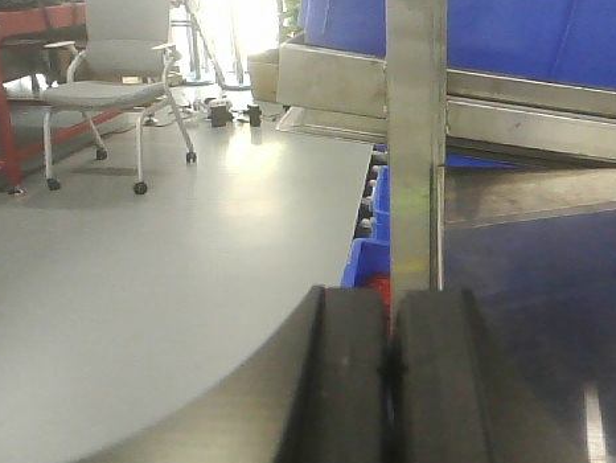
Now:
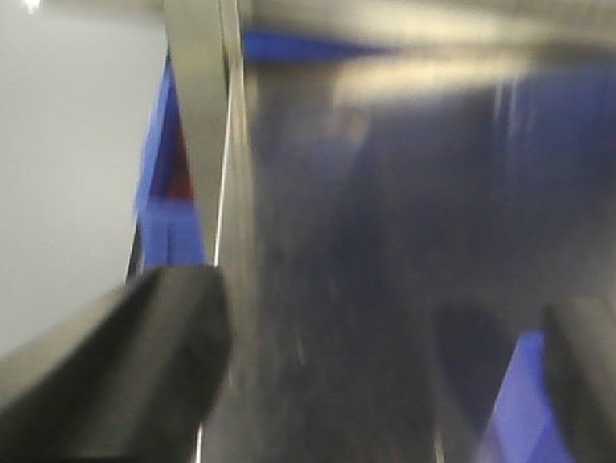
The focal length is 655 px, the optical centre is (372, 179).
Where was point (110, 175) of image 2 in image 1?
hidden
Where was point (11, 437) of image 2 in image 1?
on the gripper
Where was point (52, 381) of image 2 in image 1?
on the gripper
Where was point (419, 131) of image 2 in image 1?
[610, 216]
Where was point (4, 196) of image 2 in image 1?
[205, 366]
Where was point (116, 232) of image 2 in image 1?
hidden
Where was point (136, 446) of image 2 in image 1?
on the gripper
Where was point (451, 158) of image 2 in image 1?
out of view
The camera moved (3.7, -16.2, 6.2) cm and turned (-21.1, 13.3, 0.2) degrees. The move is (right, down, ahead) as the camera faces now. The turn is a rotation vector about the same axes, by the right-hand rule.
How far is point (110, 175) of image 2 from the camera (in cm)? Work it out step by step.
Match in image 1: hidden, so can't triangulate
Depth by eye ≈ 146.5 cm
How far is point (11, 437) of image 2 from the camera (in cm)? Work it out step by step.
Match in image 1: it moves with the camera, so can't triangulate
Depth by eye ≈ 6.8 cm
